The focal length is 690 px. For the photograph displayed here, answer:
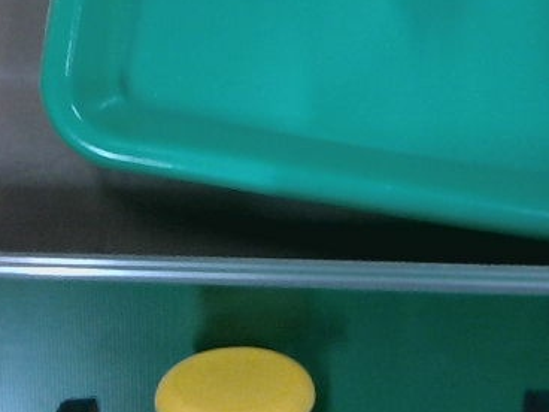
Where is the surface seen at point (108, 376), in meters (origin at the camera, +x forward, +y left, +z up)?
(0.193, 0.046, -0.047)

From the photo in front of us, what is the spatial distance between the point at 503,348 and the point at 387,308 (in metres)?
0.033

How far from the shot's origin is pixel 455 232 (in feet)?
0.836

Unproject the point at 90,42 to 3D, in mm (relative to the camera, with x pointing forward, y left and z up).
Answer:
(232, 63, 56)

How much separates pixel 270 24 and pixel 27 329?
0.132 m

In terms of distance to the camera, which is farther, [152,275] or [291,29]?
[291,29]

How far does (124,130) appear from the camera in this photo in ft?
0.765

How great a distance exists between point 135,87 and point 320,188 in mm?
77

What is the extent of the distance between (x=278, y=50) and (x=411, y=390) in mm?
125

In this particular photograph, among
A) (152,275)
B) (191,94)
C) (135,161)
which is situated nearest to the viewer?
(152,275)

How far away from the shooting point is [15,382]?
193mm

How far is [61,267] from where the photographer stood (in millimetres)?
192

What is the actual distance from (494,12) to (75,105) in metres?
0.151

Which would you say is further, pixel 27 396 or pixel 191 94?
pixel 191 94

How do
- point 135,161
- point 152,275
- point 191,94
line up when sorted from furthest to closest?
point 191,94, point 135,161, point 152,275

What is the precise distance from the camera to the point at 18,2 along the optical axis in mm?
250

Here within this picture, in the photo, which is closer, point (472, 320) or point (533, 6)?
point (472, 320)

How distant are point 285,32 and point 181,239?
8.5 cm

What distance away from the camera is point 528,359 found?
19.1 cm

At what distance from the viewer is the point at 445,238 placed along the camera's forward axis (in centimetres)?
25.6

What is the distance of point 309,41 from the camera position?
24.8 cm

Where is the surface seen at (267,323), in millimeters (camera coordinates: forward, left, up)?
(191, 2, -32)

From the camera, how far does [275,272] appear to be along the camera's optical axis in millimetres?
193
